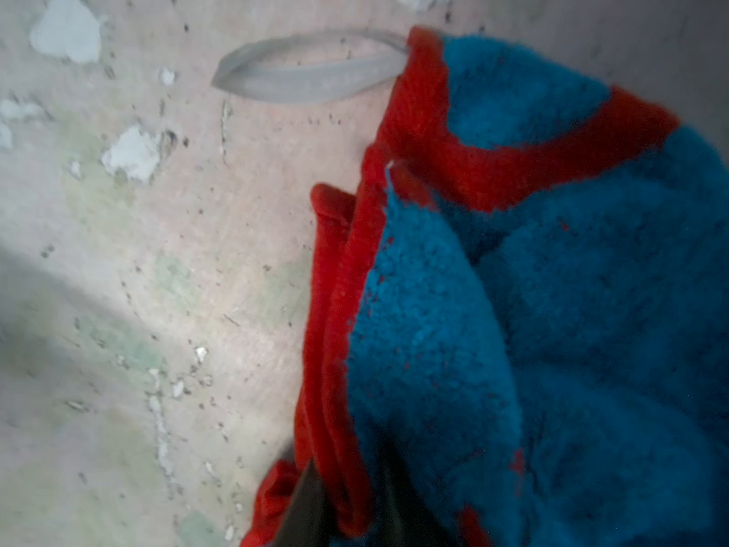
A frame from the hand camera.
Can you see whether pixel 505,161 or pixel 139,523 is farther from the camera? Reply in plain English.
Of the pair pixel 505,161 and pixel 139,523, the one farther out is pixel 139,523.
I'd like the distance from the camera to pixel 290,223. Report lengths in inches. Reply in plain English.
The scene depth at pixel 290,223 is 3.9 inches.
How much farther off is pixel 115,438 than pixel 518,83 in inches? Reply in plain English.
From the camera, pixel 115,438 is more distant than pixel 518,83 by 1.1 inches.
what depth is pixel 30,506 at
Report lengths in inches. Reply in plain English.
Judging by eye, pixel 30,506 is 4.5 inches from the camera.
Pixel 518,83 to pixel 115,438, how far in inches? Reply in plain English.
Pixel 518,83 and pixel 115,438 are 6.8 inches apart.
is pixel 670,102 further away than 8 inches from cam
No.
